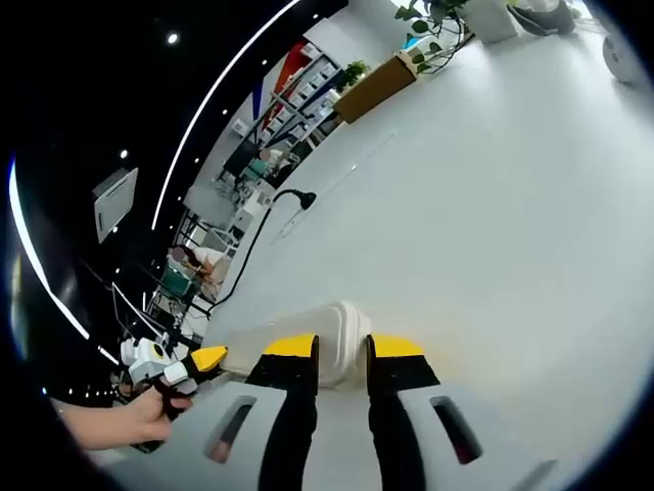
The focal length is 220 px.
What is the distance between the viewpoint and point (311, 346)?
9.7 cm

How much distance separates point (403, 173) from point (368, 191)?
5.5 centimetres

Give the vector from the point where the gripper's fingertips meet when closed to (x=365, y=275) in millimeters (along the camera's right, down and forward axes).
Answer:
(12, -23, 56)

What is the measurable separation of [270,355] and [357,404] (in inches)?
2.95

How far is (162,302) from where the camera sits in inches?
158.98

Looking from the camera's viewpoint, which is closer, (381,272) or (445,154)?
(381,272)

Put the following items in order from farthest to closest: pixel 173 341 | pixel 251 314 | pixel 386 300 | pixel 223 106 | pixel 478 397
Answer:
pixel 223 106
pixel 173 341
pixel 251 314
pixel 386 300
pixel 478 397

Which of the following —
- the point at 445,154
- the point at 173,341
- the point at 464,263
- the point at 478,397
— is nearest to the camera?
the point at 478,397

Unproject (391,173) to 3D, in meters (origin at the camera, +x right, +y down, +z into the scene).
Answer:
(0.066, -0.080, 0.255)

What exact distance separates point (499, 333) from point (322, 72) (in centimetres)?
568.3

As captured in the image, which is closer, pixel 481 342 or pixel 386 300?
pixel 481 342

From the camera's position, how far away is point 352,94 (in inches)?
22.92

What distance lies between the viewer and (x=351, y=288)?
0.187 m

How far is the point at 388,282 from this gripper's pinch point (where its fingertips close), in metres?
0.046

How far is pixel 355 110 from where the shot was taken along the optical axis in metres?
0.633

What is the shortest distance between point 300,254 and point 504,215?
26.6cm

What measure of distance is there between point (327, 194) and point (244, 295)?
10.70 inches

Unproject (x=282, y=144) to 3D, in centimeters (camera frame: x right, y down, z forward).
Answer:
(-151.4, -252.2, 533.0)

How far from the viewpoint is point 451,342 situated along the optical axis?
9.6cm

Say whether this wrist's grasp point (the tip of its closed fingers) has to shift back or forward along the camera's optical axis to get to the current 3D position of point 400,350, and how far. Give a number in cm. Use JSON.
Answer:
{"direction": "back", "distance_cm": 4.1}

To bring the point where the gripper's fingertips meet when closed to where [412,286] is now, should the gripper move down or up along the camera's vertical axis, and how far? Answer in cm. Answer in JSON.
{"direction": "up", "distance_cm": 2.2}

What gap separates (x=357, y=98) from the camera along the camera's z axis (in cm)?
59.0

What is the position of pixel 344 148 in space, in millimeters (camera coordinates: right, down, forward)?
(15, -218, 497)

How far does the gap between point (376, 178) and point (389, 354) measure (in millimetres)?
235

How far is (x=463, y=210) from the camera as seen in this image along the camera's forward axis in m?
0.141

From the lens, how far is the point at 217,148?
17.517 ft

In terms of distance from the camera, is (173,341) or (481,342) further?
(173,341)
